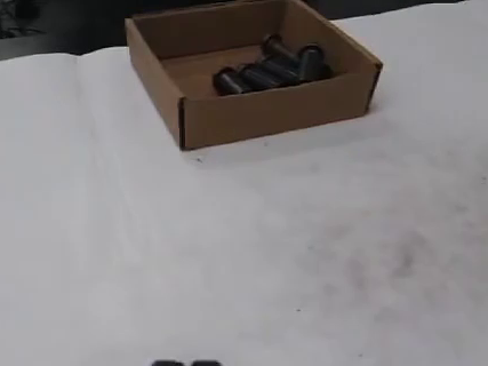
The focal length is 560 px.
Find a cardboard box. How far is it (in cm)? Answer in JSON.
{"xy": [177, 46], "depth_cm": 50.7}
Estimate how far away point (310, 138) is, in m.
0.41
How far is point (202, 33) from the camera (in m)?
0.51
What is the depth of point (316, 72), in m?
0.44
